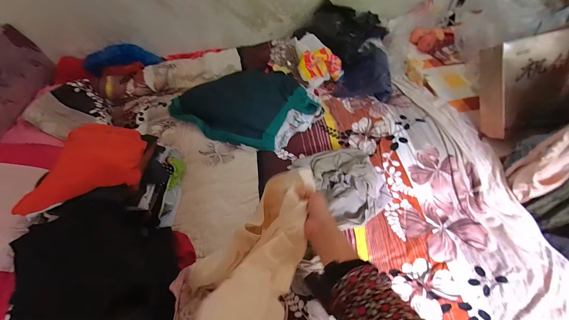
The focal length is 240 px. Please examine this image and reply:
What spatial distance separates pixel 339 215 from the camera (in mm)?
785

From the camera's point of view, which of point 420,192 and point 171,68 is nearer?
point 420,192

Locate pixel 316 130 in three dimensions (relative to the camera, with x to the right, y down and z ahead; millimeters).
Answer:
(138, -126, 1051)

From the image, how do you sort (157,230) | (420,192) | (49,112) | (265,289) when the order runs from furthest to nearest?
(49,112), (420,192), (157,230), (265,289)

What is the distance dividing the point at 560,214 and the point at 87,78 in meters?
1.802

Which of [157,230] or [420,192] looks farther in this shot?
[420,192]

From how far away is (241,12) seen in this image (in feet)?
4.175

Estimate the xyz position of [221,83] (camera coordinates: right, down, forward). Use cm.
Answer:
(-28.0, -34.0, 109.0)

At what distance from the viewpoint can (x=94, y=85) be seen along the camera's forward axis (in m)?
1.077

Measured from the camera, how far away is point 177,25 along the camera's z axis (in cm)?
130.2

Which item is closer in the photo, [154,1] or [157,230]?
[157,230]

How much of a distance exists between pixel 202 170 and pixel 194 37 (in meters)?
0.831

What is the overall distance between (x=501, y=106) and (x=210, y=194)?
1025 millimetres

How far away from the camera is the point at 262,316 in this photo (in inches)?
11.19

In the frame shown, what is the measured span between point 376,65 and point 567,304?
97.2 centimetres

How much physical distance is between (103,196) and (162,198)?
19.9 centimetres

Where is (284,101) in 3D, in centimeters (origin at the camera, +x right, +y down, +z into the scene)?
(0.1, -25.6, 107.4)

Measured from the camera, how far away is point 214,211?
0.878m

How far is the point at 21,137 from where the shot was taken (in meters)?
0.905

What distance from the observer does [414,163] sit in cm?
84.5

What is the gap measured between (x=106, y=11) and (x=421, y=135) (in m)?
1.506

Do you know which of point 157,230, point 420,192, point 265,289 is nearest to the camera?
point 265,289

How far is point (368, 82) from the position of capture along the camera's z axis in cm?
107.0
